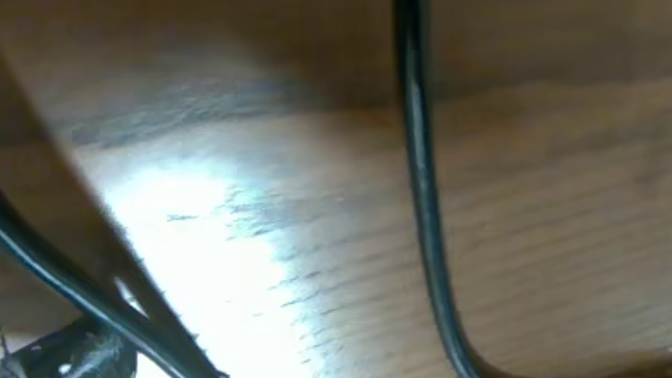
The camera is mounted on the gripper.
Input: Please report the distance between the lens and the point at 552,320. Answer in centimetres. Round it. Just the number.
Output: 12
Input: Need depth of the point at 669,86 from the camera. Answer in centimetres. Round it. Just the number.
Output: 10
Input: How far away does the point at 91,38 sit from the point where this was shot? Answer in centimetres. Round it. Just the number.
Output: 8
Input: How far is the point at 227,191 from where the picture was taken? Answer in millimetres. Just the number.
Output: 92
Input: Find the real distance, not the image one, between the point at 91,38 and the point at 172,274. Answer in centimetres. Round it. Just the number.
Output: 4
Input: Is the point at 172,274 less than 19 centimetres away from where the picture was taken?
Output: Yes
